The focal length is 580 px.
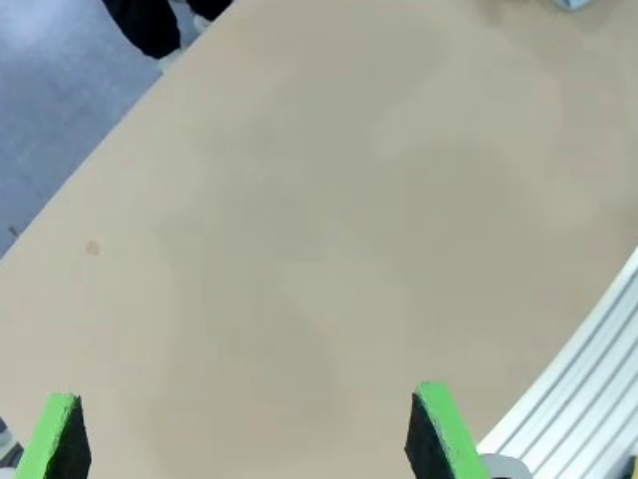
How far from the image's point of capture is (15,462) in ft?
5.22

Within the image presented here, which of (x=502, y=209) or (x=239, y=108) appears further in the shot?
(x=239, y=108)

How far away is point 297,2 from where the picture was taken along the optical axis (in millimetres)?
735

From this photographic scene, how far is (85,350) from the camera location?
676mm

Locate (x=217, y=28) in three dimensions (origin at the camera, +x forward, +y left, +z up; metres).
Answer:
(0.745, 0.133, 0.287)

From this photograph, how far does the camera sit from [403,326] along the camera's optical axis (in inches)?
24.81

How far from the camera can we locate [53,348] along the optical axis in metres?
0.68

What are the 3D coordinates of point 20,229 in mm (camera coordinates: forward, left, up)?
(1733, 976, 33)

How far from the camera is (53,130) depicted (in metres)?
1.79

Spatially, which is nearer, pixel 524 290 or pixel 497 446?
pixel 524 290

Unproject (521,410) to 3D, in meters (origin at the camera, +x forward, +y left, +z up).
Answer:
(0.717, -0.272, -0.223)

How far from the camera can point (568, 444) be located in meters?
0.70

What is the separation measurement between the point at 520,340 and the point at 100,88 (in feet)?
5.36

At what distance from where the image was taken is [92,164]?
2.391 ft

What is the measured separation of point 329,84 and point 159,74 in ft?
4.05

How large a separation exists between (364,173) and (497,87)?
198 millimetres

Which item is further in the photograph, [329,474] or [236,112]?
[236,112]

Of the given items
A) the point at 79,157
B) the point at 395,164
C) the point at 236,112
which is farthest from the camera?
the point at 79,157

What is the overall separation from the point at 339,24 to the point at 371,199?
23.9cm

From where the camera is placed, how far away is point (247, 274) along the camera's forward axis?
0.67 m

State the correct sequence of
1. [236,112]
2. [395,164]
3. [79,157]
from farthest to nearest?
[79,157]
[236,112]
[395,164]

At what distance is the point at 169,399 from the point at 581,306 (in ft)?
1.59

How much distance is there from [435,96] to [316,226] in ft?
0.70
